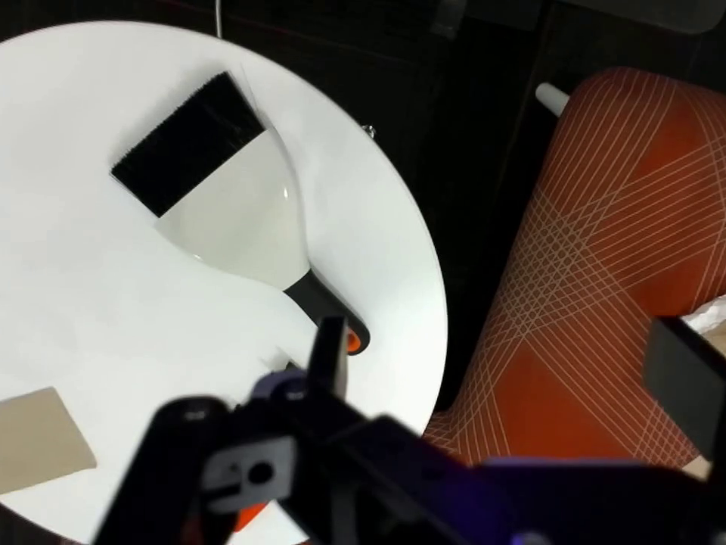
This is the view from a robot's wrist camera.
How far away does the spot at pixel (212, 240) sit from the point where this was shot? Spell it out.
Fifty-four centimetres

Estimate how far the spot at pixel (141, 288) lies from the spot at pixel (442, 434) in the physical scene. Spell it out.
Fifty-nine centimetres

Estimate the distance from the camera to the spot at pixel (141, 288). Spell it out.
Fifty-eight centimetres

Could you check which is nearer to the camera, the spot at pixel (3, 359) or the spot at pixel (442, 434)?
The spot at pixel (3, 359)

